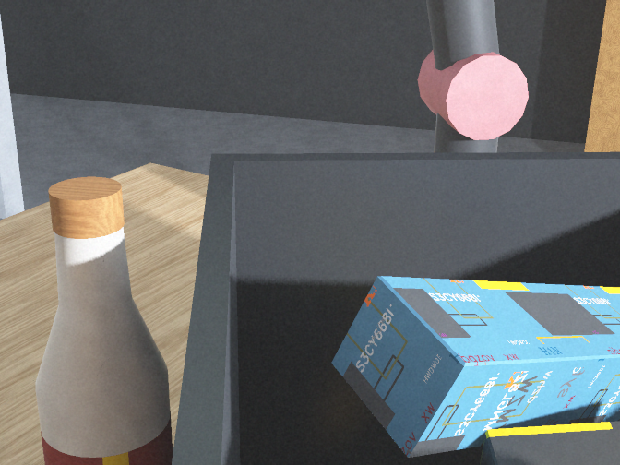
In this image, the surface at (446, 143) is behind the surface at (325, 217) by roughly 25.4 cm.
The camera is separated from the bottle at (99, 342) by 36.1 cm.
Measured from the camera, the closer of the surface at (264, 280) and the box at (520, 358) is the box at (520, 358).
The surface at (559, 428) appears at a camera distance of 27.5 cm.
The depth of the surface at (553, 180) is 44.6 cm.
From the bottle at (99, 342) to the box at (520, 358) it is 18.6 cm.
